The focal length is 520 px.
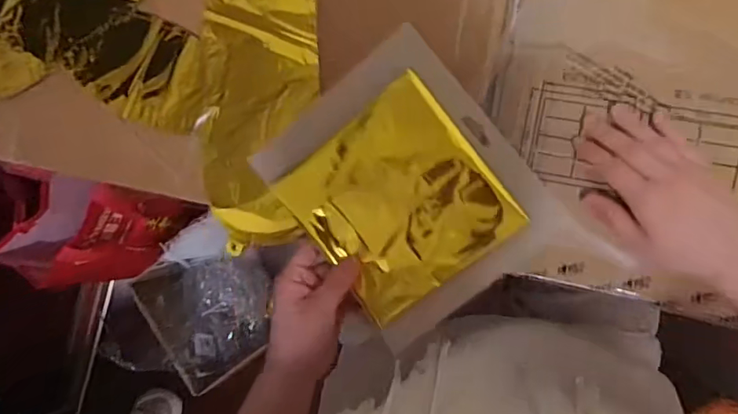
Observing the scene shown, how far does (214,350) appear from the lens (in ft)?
3.415

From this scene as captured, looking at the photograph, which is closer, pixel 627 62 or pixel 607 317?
pixel 627 62

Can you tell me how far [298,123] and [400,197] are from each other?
0.106m

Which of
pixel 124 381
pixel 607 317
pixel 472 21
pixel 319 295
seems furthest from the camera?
pixel 124 381

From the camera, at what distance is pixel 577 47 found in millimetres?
430

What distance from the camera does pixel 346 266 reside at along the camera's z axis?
1.354 ft

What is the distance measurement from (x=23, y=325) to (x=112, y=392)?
25.83 inches

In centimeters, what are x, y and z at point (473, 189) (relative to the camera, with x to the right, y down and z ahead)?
(7.8, -1.3, 38.7)

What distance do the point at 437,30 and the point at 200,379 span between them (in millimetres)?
826

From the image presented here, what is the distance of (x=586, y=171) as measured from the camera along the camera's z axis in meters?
0.422

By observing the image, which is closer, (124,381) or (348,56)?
(348,56)

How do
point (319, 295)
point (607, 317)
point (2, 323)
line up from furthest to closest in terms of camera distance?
point (2, 323)
point (607, 317)
point (319, 295)

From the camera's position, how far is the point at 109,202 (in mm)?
992

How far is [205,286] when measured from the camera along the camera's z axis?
40.76 inches

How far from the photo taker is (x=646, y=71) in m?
0.420

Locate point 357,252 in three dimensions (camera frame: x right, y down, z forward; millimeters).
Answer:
(-9, 36, 409)

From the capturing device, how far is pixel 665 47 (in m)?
0.420

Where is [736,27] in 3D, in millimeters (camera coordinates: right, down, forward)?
(294, -144, 415)

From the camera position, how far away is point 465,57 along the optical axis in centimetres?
44.4

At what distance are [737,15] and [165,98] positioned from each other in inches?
19.37

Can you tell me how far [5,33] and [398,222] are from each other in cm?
44.5

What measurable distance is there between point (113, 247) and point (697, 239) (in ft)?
3.374

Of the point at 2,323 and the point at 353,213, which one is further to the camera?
the point at 2,323
